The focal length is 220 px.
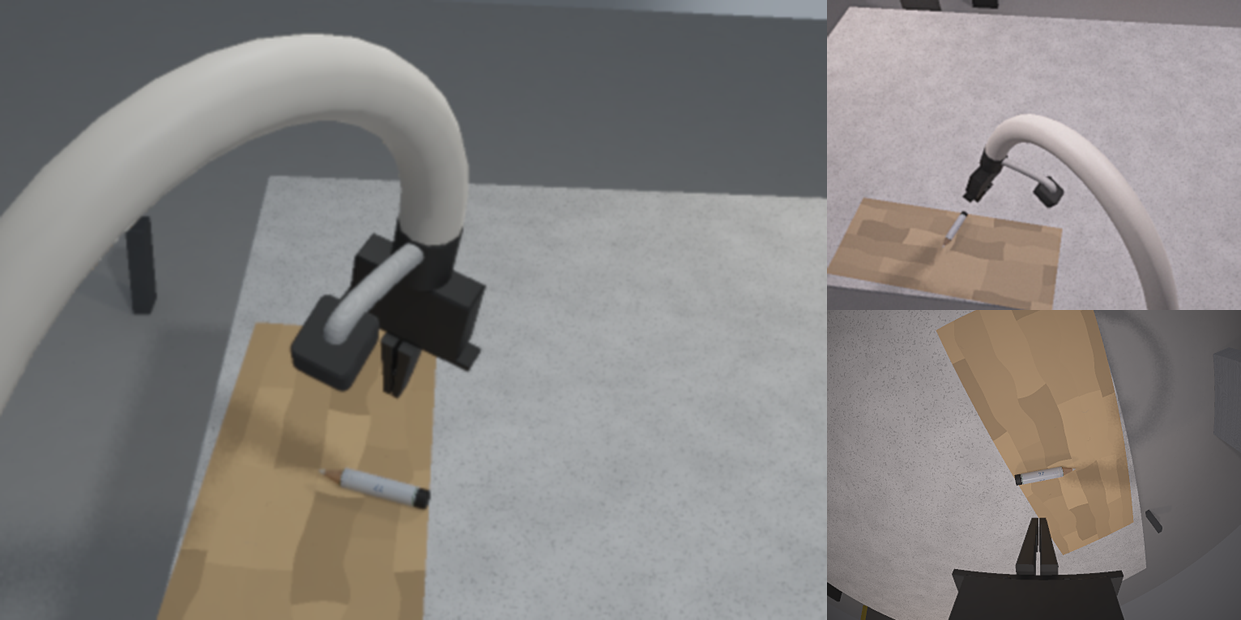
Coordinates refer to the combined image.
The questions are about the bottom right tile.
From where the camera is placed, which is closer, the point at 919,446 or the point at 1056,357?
the point at 1056,357

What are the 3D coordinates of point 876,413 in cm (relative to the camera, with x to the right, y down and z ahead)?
(-23.1, -7.2, 25.8)

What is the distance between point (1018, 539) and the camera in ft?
1.499

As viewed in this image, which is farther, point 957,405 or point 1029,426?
point 1029,426

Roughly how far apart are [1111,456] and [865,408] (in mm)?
415

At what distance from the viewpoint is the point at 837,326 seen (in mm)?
173

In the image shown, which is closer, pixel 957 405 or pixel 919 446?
pixel 957 405

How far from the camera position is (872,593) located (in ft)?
1.735

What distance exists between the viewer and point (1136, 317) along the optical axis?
861 mm

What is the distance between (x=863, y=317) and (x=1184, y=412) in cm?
167.2

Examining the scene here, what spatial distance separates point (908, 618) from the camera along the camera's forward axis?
671 mm

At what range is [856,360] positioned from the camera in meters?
0.209

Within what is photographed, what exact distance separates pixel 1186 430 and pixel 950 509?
164.3 centimetres

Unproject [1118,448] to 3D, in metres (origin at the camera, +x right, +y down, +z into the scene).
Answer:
(0.150, -0.028, 0.371)

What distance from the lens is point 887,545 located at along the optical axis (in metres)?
0.406

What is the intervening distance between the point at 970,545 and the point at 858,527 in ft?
0.867

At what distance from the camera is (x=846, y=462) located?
11.22 inches
